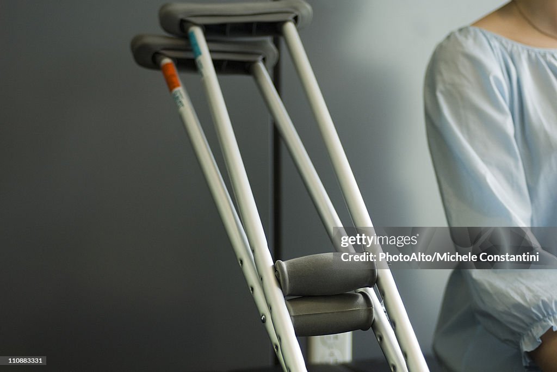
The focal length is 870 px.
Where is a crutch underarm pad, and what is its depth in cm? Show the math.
Position in the image: (218, 52)
Endpoints: (131, 50), (277, 56)
Apparent size = √((277 - 131)² + (56 - 50)²) = 146 px
True size ≈ 19.2 cm
Depth = focal length × true size / apparent size = 870 × 19.2 / 146 = 114.4 cm
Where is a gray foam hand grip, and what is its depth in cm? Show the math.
Position in the image: (323, 275)
Endpoints: (277, 276), (376, 274)
Apparent size = √((376 - 277)² + (276 - 274)²) = 99 px
True size ≈ 11.1 cm
Depth = focal length × true size / apparent size = 870 × 11.1 / 99 = 97.5 cm
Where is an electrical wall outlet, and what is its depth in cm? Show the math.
Position in the image: (329, 348)
Endpoints: (307, 352), (351, 346)
Apparent size = √((351 - 307)² + (352 - 346)²) = 44 px
True size ≈ 7.0 cm
Depth = focal length × true size / apparent size = 870 × 7.0 / 44 = 138.4 cm
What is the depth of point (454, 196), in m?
1.079
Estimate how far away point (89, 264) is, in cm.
130.3
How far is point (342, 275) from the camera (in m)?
0.971
